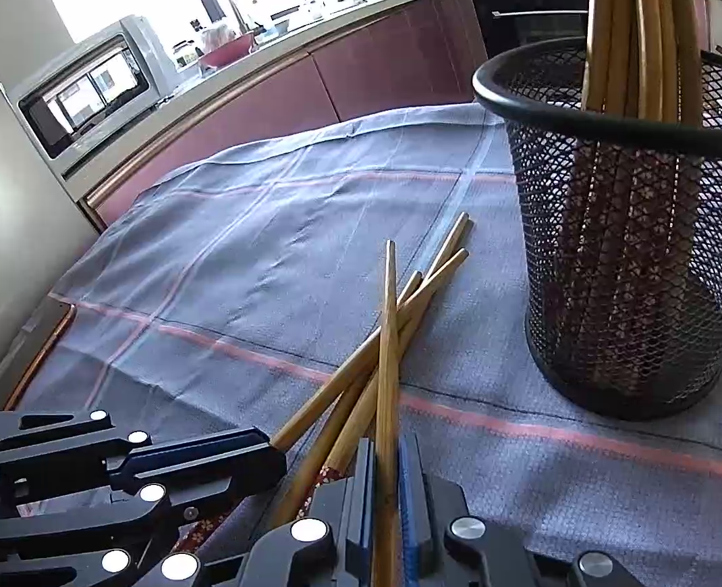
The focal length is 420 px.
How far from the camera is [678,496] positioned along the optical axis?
0.081 metres

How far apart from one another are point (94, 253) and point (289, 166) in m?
0.244

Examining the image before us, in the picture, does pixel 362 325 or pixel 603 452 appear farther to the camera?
pixel 362 325

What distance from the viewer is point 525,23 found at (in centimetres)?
171.7

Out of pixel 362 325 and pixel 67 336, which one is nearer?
pixel 362 325

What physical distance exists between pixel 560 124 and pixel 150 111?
99.2cm

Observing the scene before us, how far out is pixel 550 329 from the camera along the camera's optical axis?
11.9 centimetres

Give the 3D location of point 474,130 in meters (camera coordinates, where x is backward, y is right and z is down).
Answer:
(-0.274, 0.079, -0.119)

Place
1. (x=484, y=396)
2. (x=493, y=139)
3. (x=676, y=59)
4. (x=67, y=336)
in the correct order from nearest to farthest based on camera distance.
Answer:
(x=676, y=59) → (x=484, y=396) → (x=493, y=139) → (x=67, y=336)

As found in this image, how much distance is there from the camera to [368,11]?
47.35 inches

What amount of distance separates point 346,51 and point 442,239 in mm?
1179

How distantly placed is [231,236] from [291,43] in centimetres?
89.7

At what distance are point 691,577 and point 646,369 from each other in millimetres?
62

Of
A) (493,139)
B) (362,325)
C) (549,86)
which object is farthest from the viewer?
(493,139)

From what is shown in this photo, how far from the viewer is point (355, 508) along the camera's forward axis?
8.3 centimetres

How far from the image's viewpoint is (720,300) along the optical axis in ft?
0.247

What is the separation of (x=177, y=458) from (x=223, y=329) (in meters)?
0.099

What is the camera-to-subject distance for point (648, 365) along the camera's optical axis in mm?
95

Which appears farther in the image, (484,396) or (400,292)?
(400,292)

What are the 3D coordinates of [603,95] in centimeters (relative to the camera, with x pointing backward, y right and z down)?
(-10.0, 7.1, -6.3)

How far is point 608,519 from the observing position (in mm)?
87

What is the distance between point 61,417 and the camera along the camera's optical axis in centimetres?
13.1

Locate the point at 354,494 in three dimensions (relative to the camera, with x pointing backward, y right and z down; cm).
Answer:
(-8.9, -0.2, 4.7)
